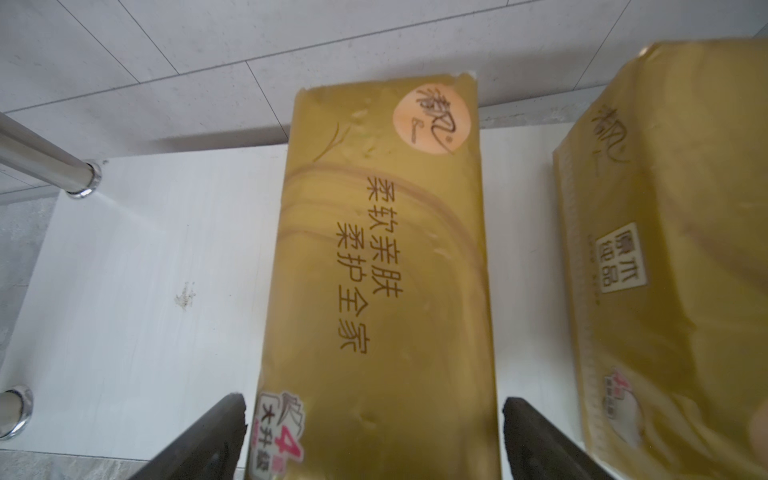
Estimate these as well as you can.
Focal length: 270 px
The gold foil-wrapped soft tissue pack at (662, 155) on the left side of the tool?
no
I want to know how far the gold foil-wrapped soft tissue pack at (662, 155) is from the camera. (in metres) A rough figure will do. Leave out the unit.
0.10
